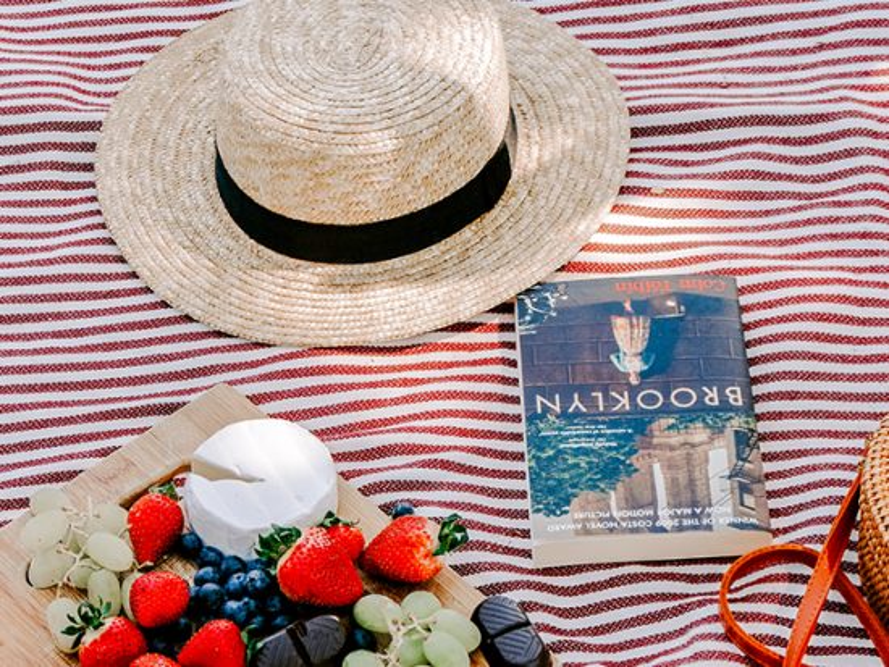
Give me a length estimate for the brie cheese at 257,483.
8.3 cm
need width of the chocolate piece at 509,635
3.0 cm
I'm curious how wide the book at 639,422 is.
13.6 cm
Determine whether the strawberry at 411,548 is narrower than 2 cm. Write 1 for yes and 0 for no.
0
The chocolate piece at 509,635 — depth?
113.9 cm
